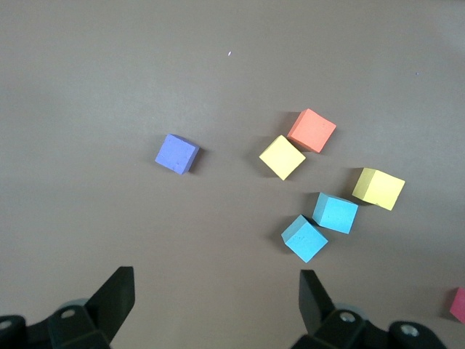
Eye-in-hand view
If you slide a sheet of paper down over the printed photo from its top edge, which of the orange block located at (312,130) or the cyan block located at (302,238) gets hidden first?
A: the cyan block B: the orange block
B
Ranked by vertical place in the image, with rank 1 nearest the top edge, which of the cyan block located at (302,238) or the orange block located at (312,130) has the higher-numbered rank?
A: the cyan block B: the orange block
A
